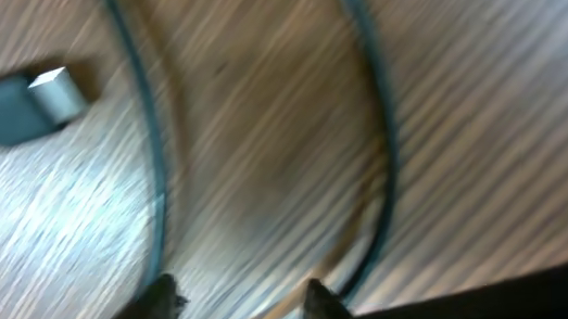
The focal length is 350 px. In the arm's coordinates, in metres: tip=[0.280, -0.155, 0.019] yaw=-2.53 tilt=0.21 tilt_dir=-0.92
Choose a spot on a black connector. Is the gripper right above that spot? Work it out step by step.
Black connector: pixel (17, 109)
Spot straight below the gripper: (242, 240)
Offset right in the picture ≈ -0.069 m
Offset up in the picture ≈ 0.047 m
Picture right, in the arm's axes = (cos(yaw), sin(yaw)) = (cos(-2.53), sin(-2.53)) = (-0.819, -0.574)
Picture up, in the arm's axes = (-sin(yaw), cos(yaw)) = (0.574, -0.819)
Move = offset right × picture right + offset up × picture up = -0.069 × (-0.819, -0.574) + 0.047 × (0.574, -0.819) = (0.083, 0.001) m
Target = tip + move = (0.280, -0.155) + (0.083, 0.001) = (0.363, -0.154) m
Length of the move = √(0.083² + 0.001²) = 0.083 m
Lined up (within 0.02 m)? 0.083 ≥ 0.02, so no
